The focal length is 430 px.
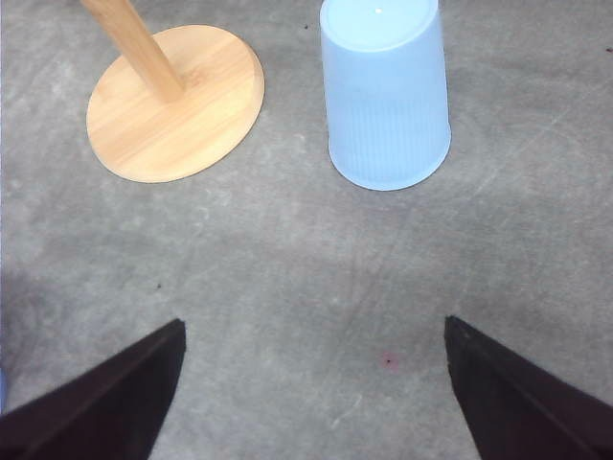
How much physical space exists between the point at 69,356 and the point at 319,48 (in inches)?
11.45

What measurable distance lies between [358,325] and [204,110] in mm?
201

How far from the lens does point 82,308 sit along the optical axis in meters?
0.298

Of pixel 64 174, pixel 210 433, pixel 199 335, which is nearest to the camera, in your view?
pixel 210 433

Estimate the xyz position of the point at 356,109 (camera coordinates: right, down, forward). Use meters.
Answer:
(0.023, -0.064, 0.233)

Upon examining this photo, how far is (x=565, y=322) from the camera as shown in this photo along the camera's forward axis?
0.237 m

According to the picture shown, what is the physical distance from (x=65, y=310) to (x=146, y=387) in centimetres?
24.1

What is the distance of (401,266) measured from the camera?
0.267m

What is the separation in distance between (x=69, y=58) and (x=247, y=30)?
17.6 centimetres

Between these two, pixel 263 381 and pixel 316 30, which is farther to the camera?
pixel 316 30

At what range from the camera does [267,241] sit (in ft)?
0.957

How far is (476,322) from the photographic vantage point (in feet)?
0.806

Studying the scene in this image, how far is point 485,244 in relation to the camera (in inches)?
10.34

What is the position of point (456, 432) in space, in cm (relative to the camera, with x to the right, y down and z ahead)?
(7.3, 10.6, 22.6)

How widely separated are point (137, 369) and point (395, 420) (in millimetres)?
176

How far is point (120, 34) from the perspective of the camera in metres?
0.282

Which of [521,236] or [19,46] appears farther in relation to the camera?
[19,46]

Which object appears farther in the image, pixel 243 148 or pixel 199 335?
pixel 243 148

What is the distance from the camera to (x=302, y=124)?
32.6cm

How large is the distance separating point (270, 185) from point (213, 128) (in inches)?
2.60

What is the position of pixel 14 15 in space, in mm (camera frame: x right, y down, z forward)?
(-319, -226, 457)

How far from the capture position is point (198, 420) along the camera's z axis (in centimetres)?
25.3

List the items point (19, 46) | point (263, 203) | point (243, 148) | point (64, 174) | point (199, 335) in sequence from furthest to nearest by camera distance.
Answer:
1. point (19, 46)
2. point (64, 174)
3. point (243, 148)
4. point (263, 203)
5. point (199, 335)
